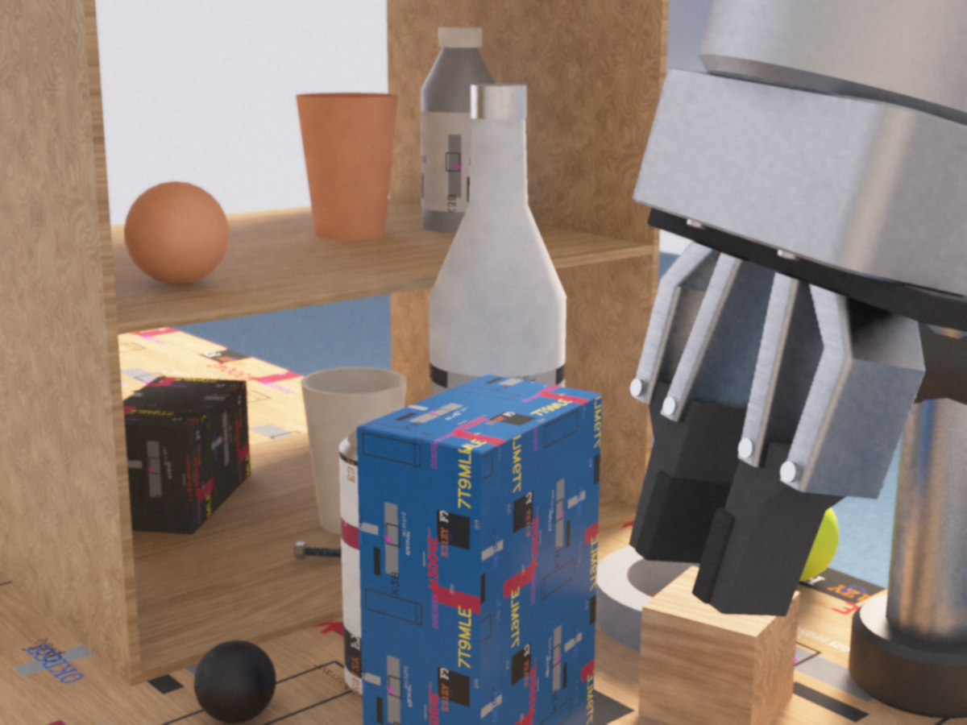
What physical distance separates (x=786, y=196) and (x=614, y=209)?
0.611 metres

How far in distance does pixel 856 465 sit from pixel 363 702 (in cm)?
34.4

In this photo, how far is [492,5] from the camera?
948 mm

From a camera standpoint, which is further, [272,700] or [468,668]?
[272,700]

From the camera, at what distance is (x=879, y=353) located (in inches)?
11.07

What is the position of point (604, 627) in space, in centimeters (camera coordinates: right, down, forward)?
(6.8, 15.0, 73.9)

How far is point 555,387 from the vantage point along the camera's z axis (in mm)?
605

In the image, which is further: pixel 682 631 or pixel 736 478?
pixel 682 631

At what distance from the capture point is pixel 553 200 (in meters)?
0.931

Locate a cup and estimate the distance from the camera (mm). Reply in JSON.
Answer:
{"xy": [348, 160], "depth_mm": 859}

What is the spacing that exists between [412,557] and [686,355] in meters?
0.251

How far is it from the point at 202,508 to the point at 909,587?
45.9cm

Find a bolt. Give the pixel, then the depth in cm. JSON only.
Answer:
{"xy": [315, 551], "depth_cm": 82.1}

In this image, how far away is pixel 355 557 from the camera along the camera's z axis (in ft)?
2.109

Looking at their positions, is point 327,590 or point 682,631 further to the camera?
point 327,590

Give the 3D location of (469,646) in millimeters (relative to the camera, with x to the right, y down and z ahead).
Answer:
(-6, 117, 537)

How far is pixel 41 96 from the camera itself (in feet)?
2.121

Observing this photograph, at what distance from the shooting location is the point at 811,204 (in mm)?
271

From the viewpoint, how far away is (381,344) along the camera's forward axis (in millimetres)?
4720
